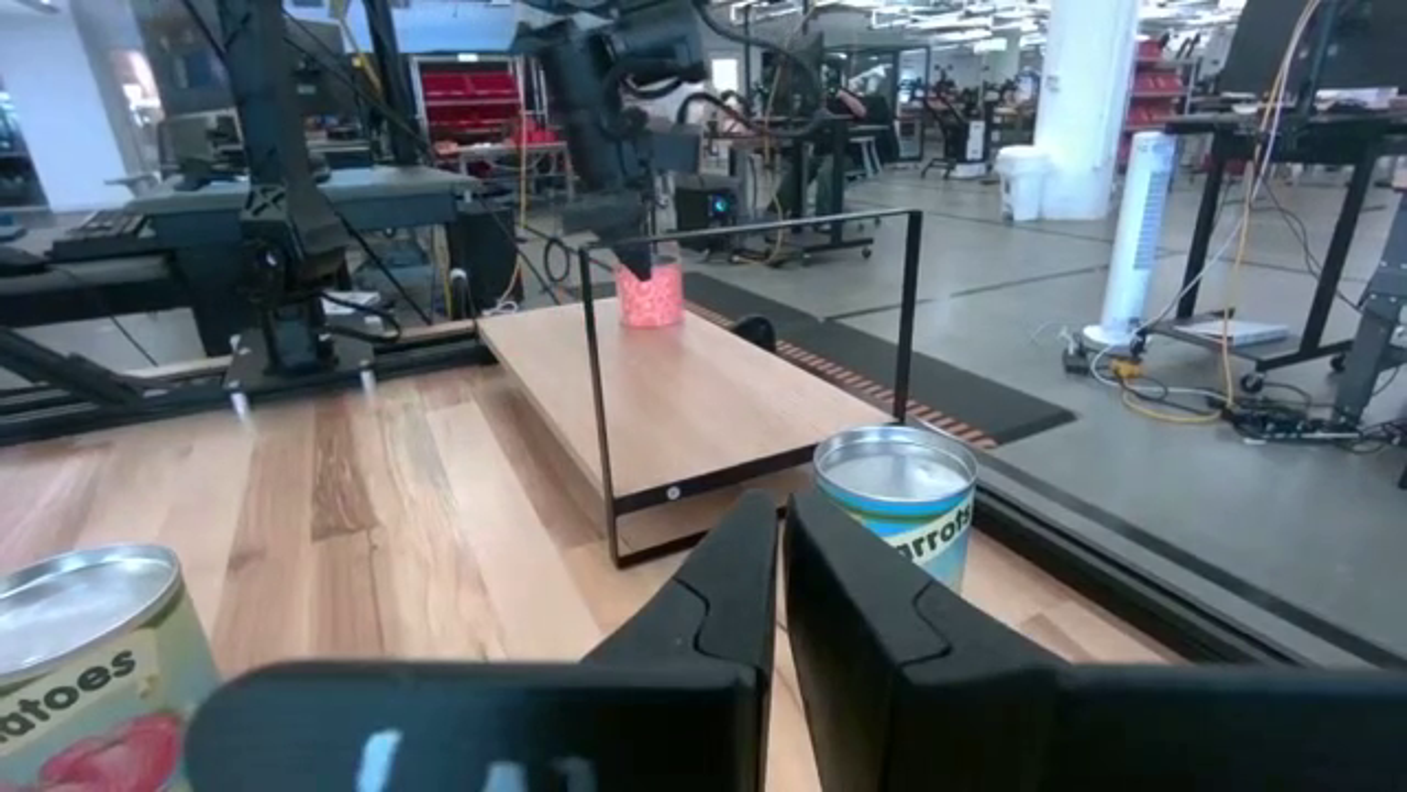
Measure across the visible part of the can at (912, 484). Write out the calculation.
Real span ≈ 6.6 cm
Endpoints: (840, 433), (969, 525)
Span in pixels = √((969 − 840)² + (525 − 433)²) = 158 px
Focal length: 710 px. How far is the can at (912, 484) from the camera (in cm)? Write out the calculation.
Depth = focal length × real span / span in pixels = 710 × 6.6 / 158 = 29.7 cm
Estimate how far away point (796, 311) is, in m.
3.757
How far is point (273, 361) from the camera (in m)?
0.670
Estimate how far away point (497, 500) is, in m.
0.481
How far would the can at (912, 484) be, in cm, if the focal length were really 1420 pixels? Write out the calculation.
Depth = focal length × real span / span in pixels = 1420 × 6.6 / 158 = 59.3 cm
